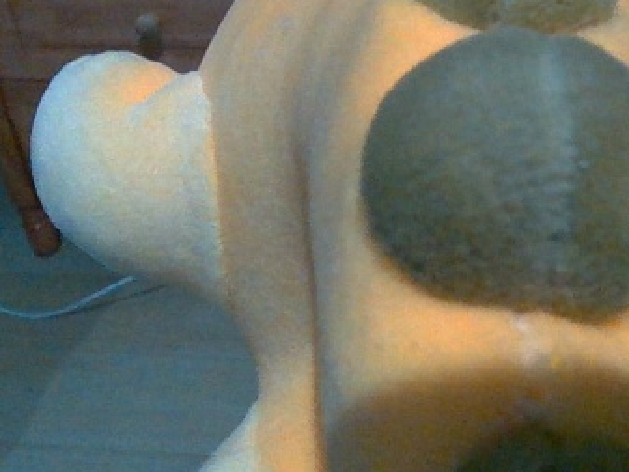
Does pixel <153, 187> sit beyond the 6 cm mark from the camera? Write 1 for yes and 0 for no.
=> 1
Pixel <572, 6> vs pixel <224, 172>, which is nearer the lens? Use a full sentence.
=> The nearer to the camera, of pixel <572, 6> and pixel <224, 172>, is pixel <572, 6>.
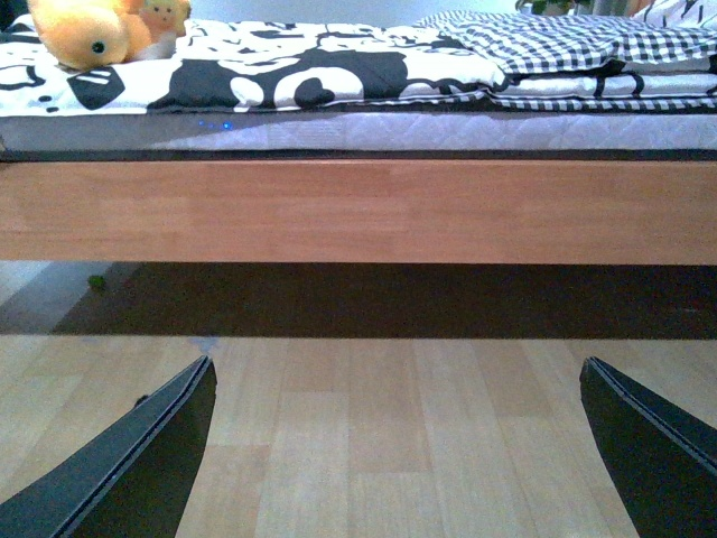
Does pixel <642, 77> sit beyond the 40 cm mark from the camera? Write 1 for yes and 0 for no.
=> 1
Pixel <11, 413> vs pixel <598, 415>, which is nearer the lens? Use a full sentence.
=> The nearer to the camera, of pixel <11, 413> and pixel <598, 415>, is pixel <598, 415>.
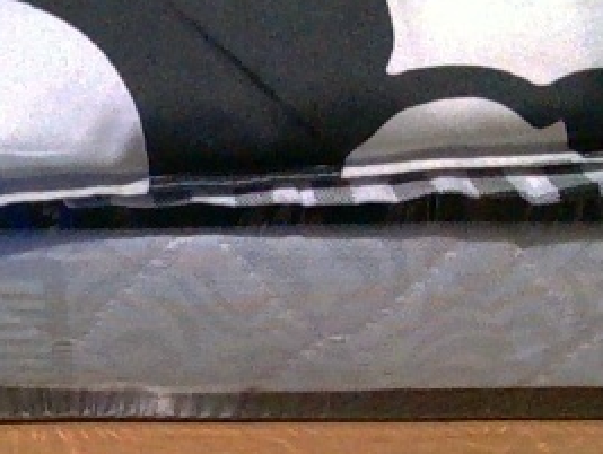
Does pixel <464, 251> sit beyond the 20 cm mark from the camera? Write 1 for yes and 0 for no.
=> 1
